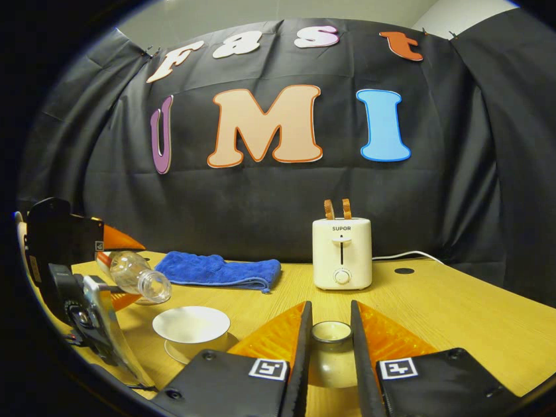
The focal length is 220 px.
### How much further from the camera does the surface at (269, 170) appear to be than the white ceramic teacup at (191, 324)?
0.495 m

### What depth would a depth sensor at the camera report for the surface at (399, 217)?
0.596 m

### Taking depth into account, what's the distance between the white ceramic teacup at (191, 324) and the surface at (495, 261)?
0.819 m

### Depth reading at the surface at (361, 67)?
0.613 m

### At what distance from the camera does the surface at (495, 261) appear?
0.398 m

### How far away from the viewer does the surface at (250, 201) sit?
0.708 m

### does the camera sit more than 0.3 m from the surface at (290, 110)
yes

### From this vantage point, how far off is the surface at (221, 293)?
0.442 m

